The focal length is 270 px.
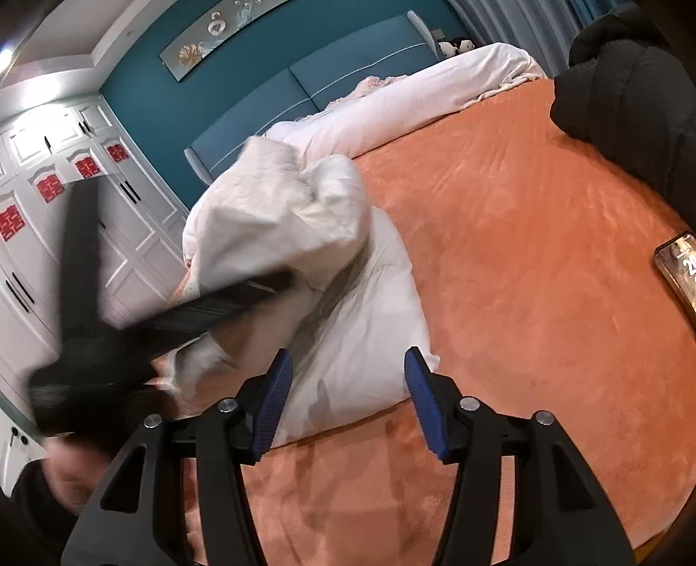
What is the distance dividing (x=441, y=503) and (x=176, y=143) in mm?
2446

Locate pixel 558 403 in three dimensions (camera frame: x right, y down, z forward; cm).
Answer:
(13.6, 7.8, 11.9)

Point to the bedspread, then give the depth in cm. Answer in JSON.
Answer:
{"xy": [522, 261], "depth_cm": 21.5}

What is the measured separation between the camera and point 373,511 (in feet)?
0.46

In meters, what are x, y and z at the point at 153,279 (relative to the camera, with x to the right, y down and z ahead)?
(-1.314, -0.019, 1.471)

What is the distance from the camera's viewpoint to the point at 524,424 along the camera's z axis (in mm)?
65

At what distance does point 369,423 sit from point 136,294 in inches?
67.90

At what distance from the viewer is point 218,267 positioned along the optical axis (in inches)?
4.54

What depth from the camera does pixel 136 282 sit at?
1.32 meters

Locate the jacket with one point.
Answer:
(348, 330)

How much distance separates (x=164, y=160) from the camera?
170.6cm

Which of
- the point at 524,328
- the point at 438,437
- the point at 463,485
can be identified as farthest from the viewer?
the point at 524,328

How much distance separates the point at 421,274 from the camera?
293mm

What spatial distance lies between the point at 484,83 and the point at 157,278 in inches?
82.47

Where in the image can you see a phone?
(678, 265)

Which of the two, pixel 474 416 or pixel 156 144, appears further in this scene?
pixel 156 144

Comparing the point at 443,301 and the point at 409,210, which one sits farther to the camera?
the point at 409,210

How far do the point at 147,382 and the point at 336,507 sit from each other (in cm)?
16.5

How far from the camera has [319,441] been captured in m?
0.21

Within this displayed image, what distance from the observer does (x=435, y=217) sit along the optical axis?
356mm

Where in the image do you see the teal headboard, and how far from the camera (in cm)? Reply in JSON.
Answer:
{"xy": [304, 87], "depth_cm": 140.6}

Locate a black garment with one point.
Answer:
[630,87]
